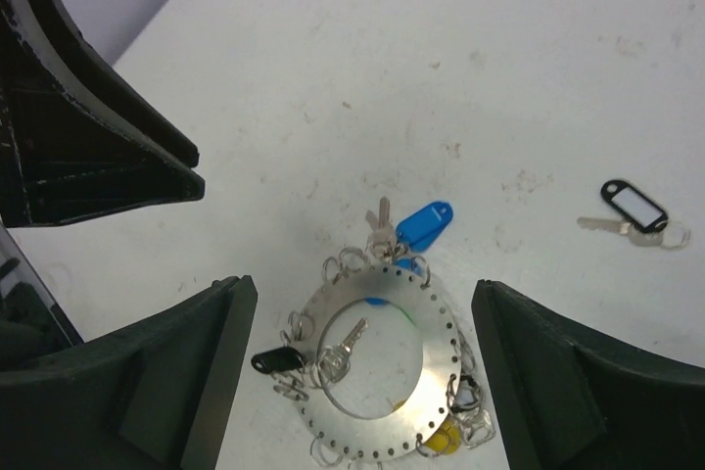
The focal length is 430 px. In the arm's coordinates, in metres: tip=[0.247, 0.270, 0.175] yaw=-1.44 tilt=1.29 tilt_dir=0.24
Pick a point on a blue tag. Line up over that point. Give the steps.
Blue tag: pixel (421, 227)
Where the gripper would land: (449, 347)
Gap right in the image ≈ -0.016 m
Gap up in the image ≈ 0.093 m
Image right, in the arm's axes = (cos(yaw), sin(yaw)) = (cos(-1.44), sin(-1.44)) = (0.130, -0.991)
Image up, in the arm's axes = (-sin(yaw), cos(yaw)) = (0.991, 0.130)
Move = gap right × image right + gap up × image up = -0.016 × (0.130, -0.991) + 0.093 × (0.991, 0.130) = (0.090, 0.028) m
New position = tip + move = (0.247, 0.270) + (0.090, 0.028) = (0.337, 0.298) m
Length of the move = √(0.090² + 0.028²) = 0.094 m
Lined up before the move (within 0.02 m)? 0.094 ≥ 0.02, so no
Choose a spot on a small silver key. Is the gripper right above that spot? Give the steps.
Small silver key: pixel (335, 357)
Where the gripper would land: (449, 347)
Gap right in the image ≈ -0.090 m
Gap up in the image ≈ -0.003 m
Image right, in the arm's axes = (cos(yaw), sin(yaw)) = (cos(-1.44), sin(-1.44)) = (0.130, -0.991)
Image up, in the arm's axes = (-sin(yaw), cos(yaw)) = (0.991, 0.130)
Move = gap right × image right + gap up × image up = -0.090 × (0.130, -0.991) + (-0.003) × (0.991, 0.130) = (-0.015, 0.089) m
New position = tip + move = (0.247, 0.270) + (-0.015, 0.089) = (0.232, 0.359) m
Length of the move = √((-0.015)² + 0.089²) = 0.090 m
Lined up (within 0.02 m)? 0.090 ≥ 0.02, so no
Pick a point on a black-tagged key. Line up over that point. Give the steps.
Black-tagged key: pixel (643, 212)
Where the gripper would land: (449, 347)
Gap right in the image ≈ 0.138 m
Gap up in the image ≈ 0.084 m
Image right, in the arm's axes = (cos(yaw), sin(yaw)) = (cos(-1.44), sin(-1.44)) = (0.130, -0.991)
Image up, in the arm's axes = (-sin(yaw), cos(yaw)) = (0.991, 0.130)
Move = gap right × image right + gap up × image up = 0.138 × (0.130, -0.991) + 0.084 × (0.991, 0.130) = (0.101, -0.126) m
New position = tip + move = (0.247, 0.270) + (0.101, -0.126) = (0.348, 0.144) m
Length of the move = √(0.101² + (-0.126)²) = 0.161 m
Lined up before the move (within 0.02 m)? 0.161 ≥ 0.02, so no
